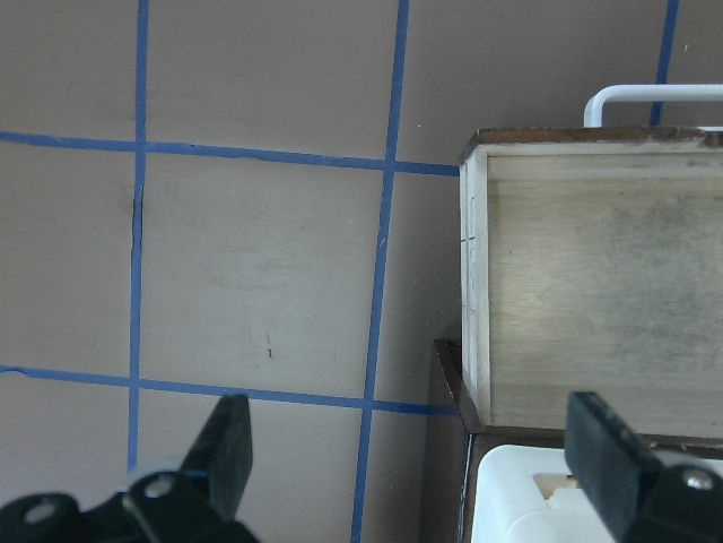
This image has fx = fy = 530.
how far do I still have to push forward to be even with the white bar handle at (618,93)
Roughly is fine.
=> The white bar handle at (618,93) is 9 in ahead.
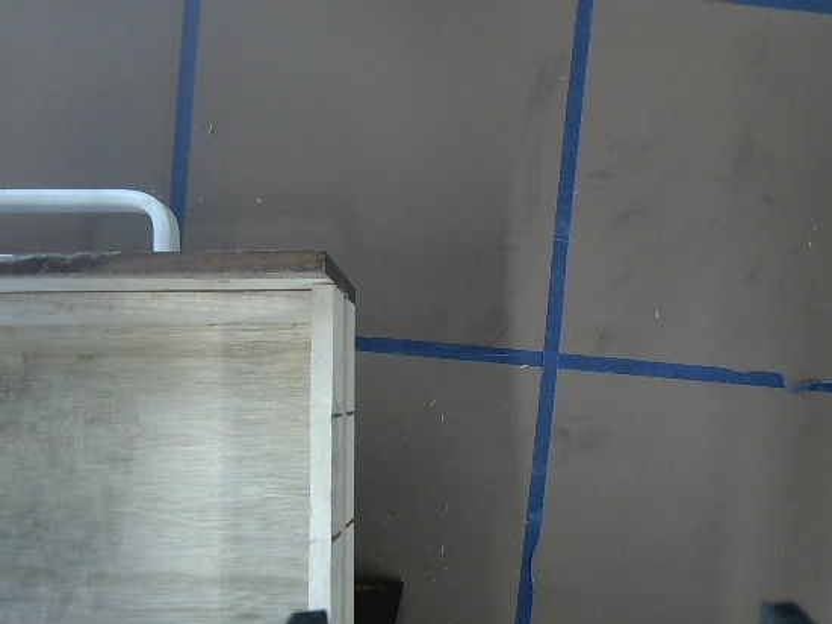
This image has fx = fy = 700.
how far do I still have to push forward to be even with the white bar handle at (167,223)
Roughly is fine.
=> The white bar handle at (167,223) is 6 in ahead.
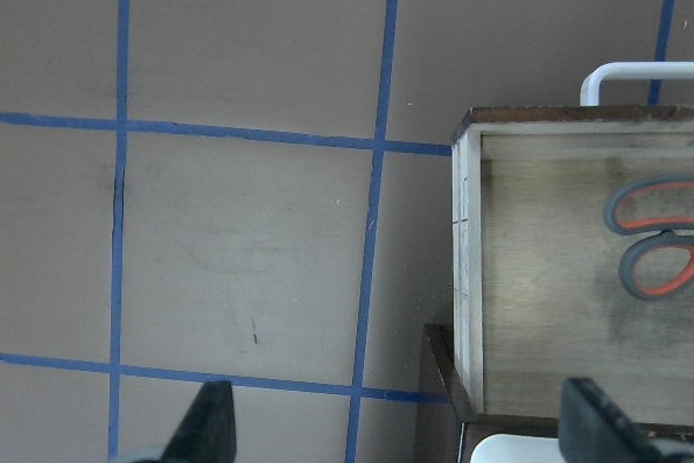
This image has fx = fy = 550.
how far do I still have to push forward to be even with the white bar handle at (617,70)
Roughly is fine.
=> The white bar handle at (617,70) is 9 in ahead.
